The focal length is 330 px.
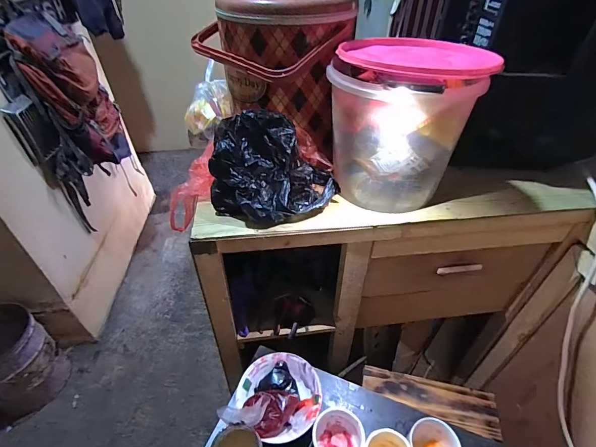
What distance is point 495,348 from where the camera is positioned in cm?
94.8

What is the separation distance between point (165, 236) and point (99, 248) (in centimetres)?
51.4

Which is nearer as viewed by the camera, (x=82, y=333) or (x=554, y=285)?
(x=554, y=285)

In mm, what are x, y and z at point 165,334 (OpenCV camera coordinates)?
(-638, 532, 1584)

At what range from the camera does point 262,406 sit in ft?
1.745

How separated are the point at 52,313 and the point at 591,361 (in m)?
1.761

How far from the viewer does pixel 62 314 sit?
1.385 metres

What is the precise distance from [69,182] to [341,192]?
1269mm

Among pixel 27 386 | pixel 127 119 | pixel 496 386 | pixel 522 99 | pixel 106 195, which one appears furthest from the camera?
pixel 127 119

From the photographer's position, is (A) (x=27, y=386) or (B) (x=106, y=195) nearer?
(A) (x=27, y=386)

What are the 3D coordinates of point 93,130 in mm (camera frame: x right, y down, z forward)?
(-832, -377, 1342)

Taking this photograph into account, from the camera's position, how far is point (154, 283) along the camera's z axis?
1.800 metres

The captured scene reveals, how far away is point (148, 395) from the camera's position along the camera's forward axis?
1391 millimetres

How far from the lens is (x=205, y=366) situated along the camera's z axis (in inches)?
57.05

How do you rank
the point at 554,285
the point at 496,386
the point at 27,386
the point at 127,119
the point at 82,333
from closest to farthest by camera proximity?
the point at 554,285
the point at 496,386
the point at 27,386
the point at 82,333
the point at 127,119

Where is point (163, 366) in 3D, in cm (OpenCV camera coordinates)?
(-60.2, 64.0, 147.9)

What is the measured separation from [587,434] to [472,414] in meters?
0.236

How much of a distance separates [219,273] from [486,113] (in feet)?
2.145

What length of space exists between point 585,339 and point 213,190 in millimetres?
833

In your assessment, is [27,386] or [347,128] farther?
[27,386]

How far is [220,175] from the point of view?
1.922 ft

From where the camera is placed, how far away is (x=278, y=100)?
639mm

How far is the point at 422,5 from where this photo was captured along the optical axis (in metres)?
1.008
